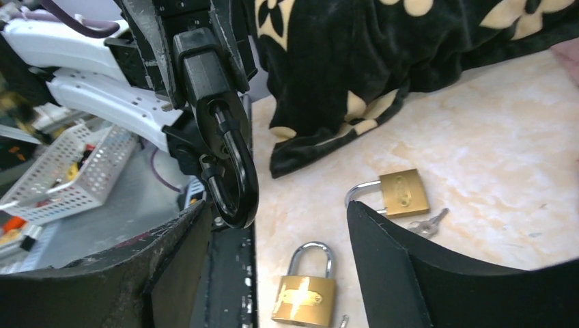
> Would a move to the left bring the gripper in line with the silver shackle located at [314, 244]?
nope
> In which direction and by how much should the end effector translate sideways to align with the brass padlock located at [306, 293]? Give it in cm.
right: 2.3 cm
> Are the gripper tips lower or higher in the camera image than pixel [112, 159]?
lower
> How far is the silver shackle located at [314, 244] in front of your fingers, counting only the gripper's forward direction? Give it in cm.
8.8 cm
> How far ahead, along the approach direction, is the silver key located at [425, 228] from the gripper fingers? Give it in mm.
84 mm
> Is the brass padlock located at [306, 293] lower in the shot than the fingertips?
yep
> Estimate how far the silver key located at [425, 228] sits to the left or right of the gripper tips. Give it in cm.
right: 16.1 cm
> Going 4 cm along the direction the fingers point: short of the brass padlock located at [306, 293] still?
nope
